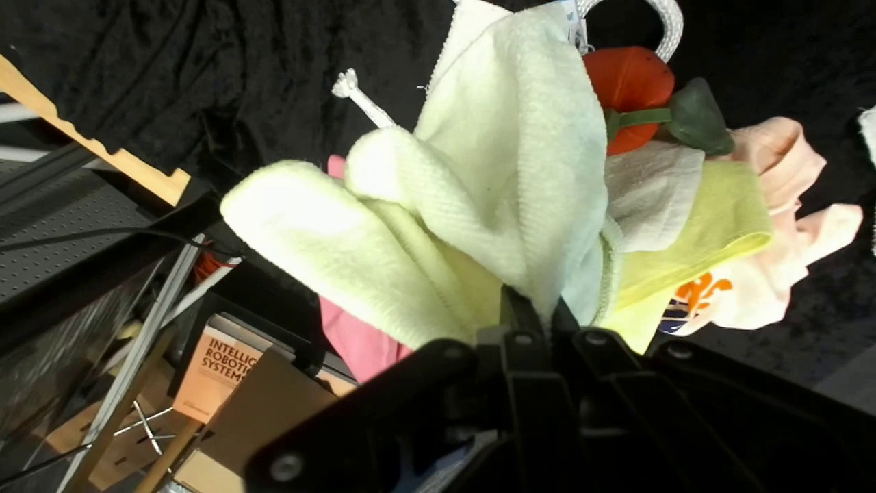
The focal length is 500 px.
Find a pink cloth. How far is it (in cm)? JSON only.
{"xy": [737, 298], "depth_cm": 40.1}
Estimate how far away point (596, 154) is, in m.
0.163
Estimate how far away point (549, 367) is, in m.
0.114
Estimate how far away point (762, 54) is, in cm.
40.0
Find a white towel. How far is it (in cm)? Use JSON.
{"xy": [463, 211], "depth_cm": 16.3}
